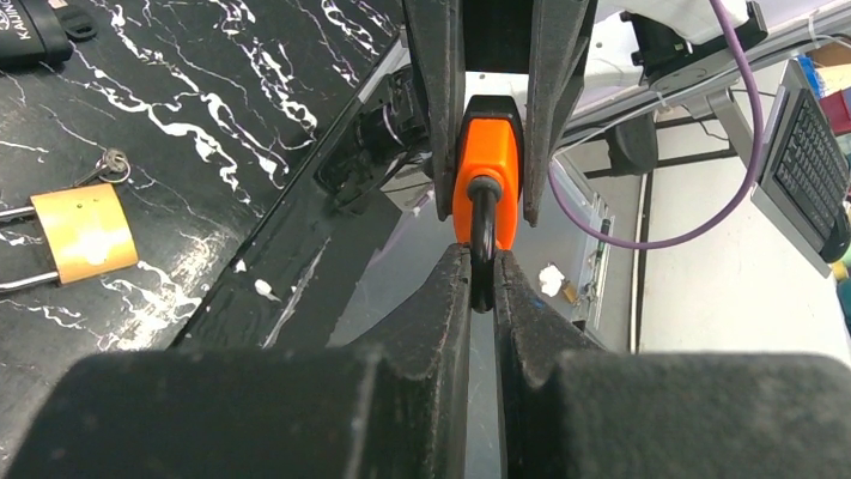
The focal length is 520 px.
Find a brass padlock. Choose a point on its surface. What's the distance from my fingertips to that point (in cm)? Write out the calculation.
Where the fingertips would meet: at (481, 258), depth ≈ 14.9 cm
Brass padlock: at (81, 216), depth ≈ 37.4 cm
Ahead = object depth - fingertip depth = 37.4 - 14.9 = 22.5 cm
Right of the fingertips ≈ -29.6 cm
Down from the fingertips ≈ -0.3 cm
Distance = sqrt(ahead^2 + right^2 + down^2) = sqrt(22.5^2 + (-29.6)^2 + (-0.3)^2) = 37.2 cm
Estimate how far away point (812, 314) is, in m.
2.175
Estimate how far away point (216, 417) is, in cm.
3.1
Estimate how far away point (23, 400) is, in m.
0.338
